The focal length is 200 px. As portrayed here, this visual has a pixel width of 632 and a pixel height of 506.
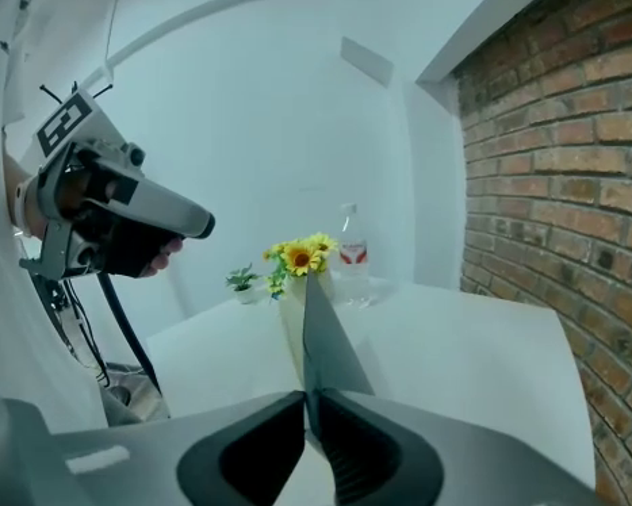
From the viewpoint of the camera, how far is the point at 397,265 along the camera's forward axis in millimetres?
887

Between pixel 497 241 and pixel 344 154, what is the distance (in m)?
0.633

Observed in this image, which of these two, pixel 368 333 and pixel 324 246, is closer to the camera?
pixel 368 333

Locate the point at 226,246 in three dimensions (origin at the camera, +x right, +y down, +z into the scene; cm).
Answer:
(-41.4, -3.6, 91.3)

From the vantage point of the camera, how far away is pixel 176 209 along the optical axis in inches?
5.15

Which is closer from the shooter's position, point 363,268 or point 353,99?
point 363,268

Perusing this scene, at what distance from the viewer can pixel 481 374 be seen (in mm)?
209

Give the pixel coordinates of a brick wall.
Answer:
(612, 214)

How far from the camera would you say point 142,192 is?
4.59 inches

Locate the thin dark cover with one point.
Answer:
(320, 329)

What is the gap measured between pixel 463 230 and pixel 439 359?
24.17 inches

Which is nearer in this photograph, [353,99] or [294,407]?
[294,407]

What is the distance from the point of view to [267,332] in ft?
1.321

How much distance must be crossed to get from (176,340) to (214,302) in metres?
0.610

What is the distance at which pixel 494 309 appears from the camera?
1.160 feet

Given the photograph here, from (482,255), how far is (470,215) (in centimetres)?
15.0

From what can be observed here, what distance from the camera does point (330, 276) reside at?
513 mm

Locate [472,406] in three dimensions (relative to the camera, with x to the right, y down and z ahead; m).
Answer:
(0.192, 0.175, 0.166)

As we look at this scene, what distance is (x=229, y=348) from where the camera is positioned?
0.359m
